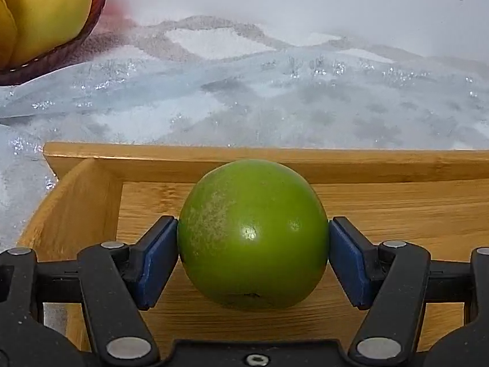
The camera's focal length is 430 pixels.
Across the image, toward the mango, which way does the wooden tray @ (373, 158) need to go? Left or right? Left
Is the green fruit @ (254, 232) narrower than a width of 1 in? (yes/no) No
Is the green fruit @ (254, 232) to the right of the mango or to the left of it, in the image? Right
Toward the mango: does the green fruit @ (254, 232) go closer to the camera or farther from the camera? Farther
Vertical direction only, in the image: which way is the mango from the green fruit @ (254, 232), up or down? Up
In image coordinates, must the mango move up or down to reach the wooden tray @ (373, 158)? Down
